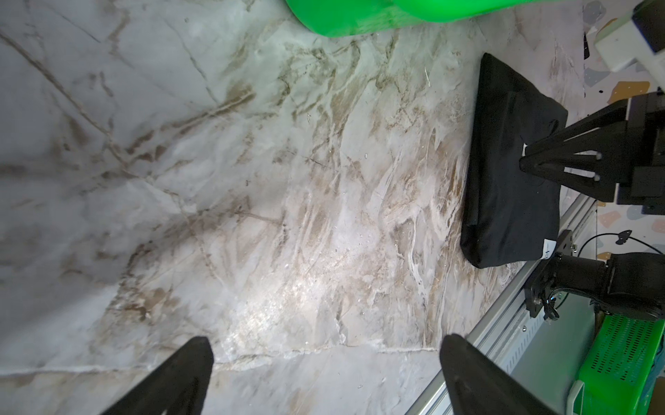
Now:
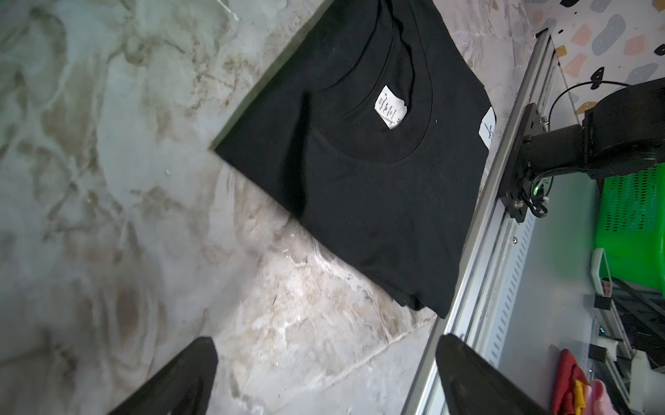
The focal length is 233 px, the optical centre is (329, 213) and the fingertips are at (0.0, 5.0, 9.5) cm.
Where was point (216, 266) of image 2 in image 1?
[363, 227]
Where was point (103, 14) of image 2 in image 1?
[376, 56]
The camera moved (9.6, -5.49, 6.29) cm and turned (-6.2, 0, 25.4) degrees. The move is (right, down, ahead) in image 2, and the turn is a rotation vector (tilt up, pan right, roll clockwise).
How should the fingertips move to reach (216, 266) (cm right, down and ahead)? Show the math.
Same point in image 1: (363, 227)
Lens distortion: small
With the camera's turn undone = (363, 227) rotated by (6.2, 0, -25.4) degrees = (360, 187)
Parallax in x = 360 - 216 = 144 px
Pixels from centre = 360 - 329 = 31 px
Depth = (focal length · move right - pixels from centre · move ahead) / parallax = (233 · 9.6 - 31 · 6.29) / 144 = (2236.8 - 194.99) / 144 = 2041.81 / 144 = 14.2 cm
Right of the camera ≈ -6.8 cm
Down from the camera ≈ 3.0 cm
Offset = (right, down, depth) - fingertips = (-6.8, 3.0, 14.2) - (0.0, 5.0, 9.5) = (-6.8, -2.0, 4.7) cm
Between the fingers? no
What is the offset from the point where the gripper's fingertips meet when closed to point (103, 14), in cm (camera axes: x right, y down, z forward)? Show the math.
Same point in image 1: (376, 56)
Lens distortion: small
With the camera's turn undone = (376, 56) rotated by (6.2, 0, -25.4) degrees = (296, 11)
Parallax in x = 296 - 103 = 193 px
Pixels from centre = 296 - 329 = -33 px
Depth = (focal length · move right - pixels from centre · move ahead) / parallax = (233 · 9.6 - (-33) · 6.29) / 193 = (2236.8 - (-207.57)) / 193 = 2444.37 / 193 = 12.7 cm
Right of the camera ≈ -12.3 cm
Down from the camera ≈ -10.2 cm
Offset = (right, down, depth) - fingertips = (-12.3, -10.2, 12.7) - (0.0, 5.0, 9.5) = (-12.3, -15.2, 3.2) cm
Between the fingers? no
